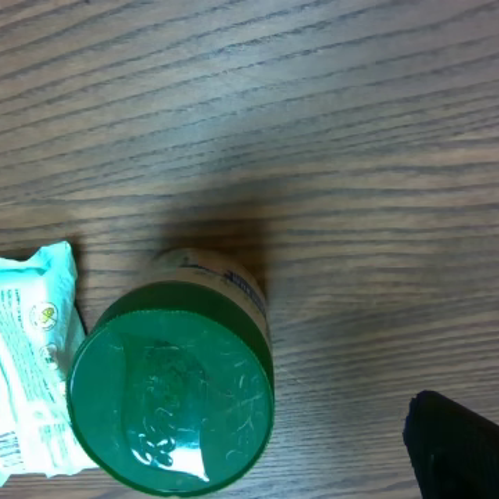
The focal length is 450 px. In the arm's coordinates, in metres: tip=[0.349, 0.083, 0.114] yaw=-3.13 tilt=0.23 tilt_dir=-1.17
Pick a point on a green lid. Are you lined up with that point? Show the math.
Green lid: pixel (172, 402)
Spot straight below the gripper: (205, 342)
Gap right in the image: about -0.010 m
Gap up in the image: about -0.020 m
Image right, in the arm's axes = (cos(yaw), sin(yaw)) = (cos(-3.13), sin(-3.13)) = (-1.000, -0.012)
Image up, in the arm's axes = (-sin(yaw), cos(yaw)) = (0.012, -1.000)
Move = gap right * image right + gap up * image up = -0.010 * (-1.000, -0.012) + (-0.020) * (0.012, -1.000) = (0.010, 0.020) m
Goal = tip + move = (0.349, 0.083) + (0.010, 0.020) = (0.359, 0.103) m
Distance to move = sqrt(0.010^2 + 0.020^2) = 0.022 m
Lined up (within 0.02 m)? 0.022 >= 0.02, so no
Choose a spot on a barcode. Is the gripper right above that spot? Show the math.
Barcode: pixel (6, 441)
Spot straight below the gripper: (205, 342)
Gap right in the image: about -0.105 m
Gap up in the image: about -0.091 m
Image right, in the arm's axes = (cos(yaw), sin(yaw)) = (cos(-3.13), sin(-3.13)) = (-1.000, -0.012)
Image up, in the arm's axes = (-sin(yaw), cos(yaw)) = (0.012, -1.000)
Move = gap right * image right + gap up * image up = -0.105 * (-1.000, -0.012) + (-0.091) * (0.012, -1.000) = (0.104, 0.092) m
Goal = tip + move = (0.349, 0.083) + (0.104, 0.092) = (0.453, 0.175) m
Distance to move = sqrt(0.104^2 + 0.092^2) = 0.139 m
Lined up (within 0.02 m)? 0.139 >= 0.02, so no
